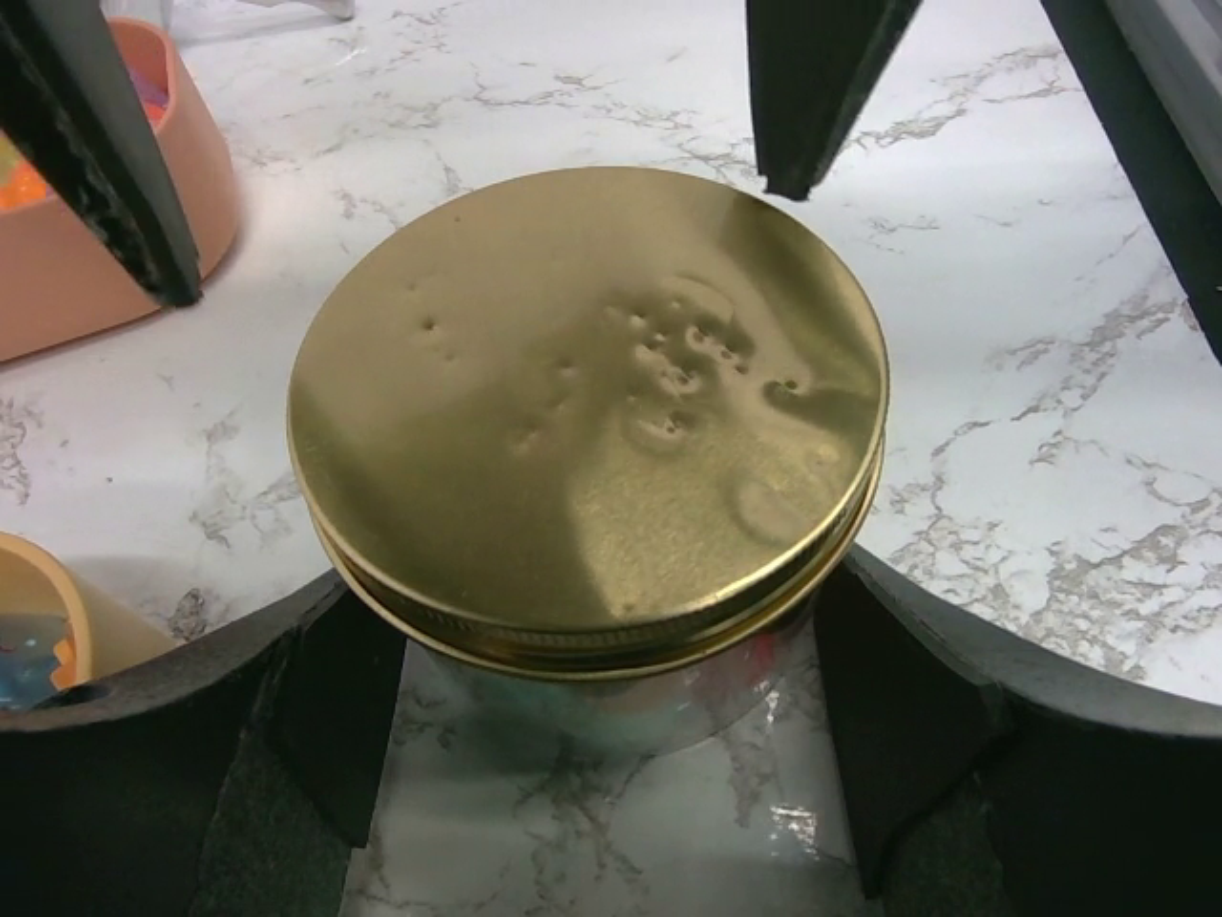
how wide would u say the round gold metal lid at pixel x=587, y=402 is That'd be about 8 cm.
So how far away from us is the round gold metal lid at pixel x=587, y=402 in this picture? Roughly 10 cm from the viewpoint.
